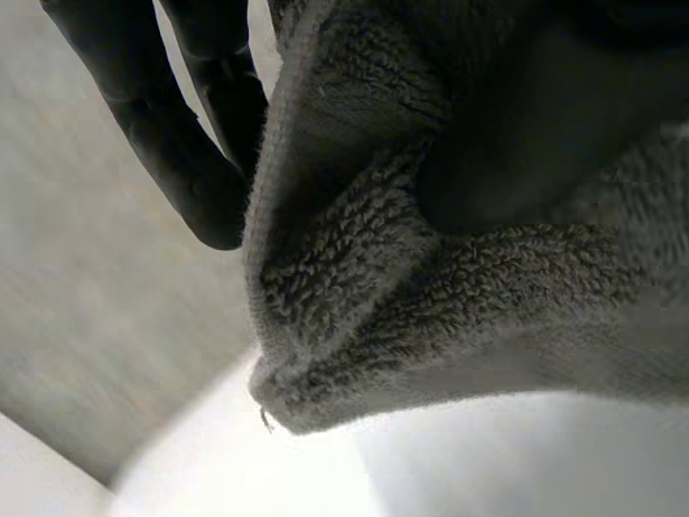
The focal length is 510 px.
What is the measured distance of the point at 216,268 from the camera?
0.597 metres

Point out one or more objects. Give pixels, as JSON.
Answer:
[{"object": "towel", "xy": [382, 270]}]

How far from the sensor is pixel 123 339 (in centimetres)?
58.7

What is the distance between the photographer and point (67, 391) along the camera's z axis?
58.3cm

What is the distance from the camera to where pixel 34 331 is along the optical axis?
0.561 m

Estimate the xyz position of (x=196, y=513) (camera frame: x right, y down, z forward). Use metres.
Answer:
(-0.122, 0.211, 0.430)

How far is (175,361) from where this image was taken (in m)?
0.607

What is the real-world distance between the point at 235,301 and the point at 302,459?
0.270m

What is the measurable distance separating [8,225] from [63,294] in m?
0.087

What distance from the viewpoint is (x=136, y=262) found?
0.573m

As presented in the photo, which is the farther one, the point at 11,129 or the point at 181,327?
the point at 181,327

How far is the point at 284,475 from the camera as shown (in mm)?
380

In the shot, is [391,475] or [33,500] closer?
[391,475]

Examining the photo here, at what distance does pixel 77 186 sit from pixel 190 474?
313 mm

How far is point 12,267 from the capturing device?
0.542 meters

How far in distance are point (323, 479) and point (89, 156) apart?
0.406m

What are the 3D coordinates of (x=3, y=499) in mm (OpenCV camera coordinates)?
(-308, 218, 478)
